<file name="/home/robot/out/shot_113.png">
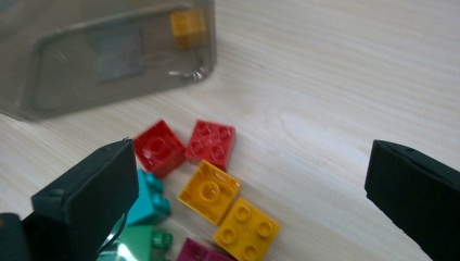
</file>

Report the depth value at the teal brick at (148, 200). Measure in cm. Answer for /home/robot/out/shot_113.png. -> 14.8 centimeters
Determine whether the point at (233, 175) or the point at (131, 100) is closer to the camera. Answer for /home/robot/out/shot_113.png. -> The point at (233, 175)
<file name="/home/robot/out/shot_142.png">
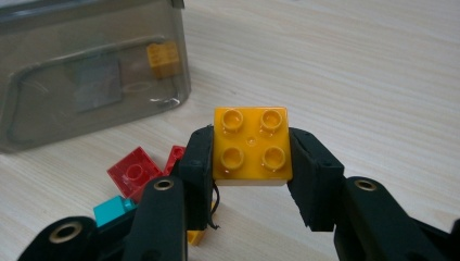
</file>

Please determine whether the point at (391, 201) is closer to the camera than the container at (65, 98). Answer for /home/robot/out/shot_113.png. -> Yes
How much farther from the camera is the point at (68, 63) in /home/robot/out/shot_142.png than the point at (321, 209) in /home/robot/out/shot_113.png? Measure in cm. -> 11.1 centimeters
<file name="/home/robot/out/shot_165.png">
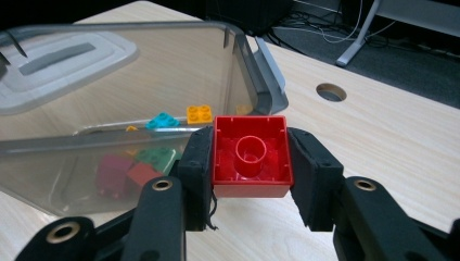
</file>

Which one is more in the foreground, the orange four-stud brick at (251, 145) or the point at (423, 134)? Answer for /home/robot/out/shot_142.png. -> The orange four-stud brick at (251, 145)
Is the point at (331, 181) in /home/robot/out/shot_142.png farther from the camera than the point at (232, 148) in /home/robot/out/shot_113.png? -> No
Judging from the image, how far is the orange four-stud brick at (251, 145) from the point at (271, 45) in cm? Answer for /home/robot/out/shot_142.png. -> 22.7 centimeters
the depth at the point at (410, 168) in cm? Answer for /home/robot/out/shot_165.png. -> 29.5 centimeters
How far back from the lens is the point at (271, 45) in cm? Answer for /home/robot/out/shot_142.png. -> 29.0 centimeters
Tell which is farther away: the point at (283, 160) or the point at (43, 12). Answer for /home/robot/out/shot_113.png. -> The point at (43, 12)
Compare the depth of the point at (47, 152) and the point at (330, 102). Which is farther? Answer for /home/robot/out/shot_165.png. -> The point at (330, 102)
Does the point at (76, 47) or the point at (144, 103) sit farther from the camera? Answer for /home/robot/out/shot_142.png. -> The point at (76, 47)
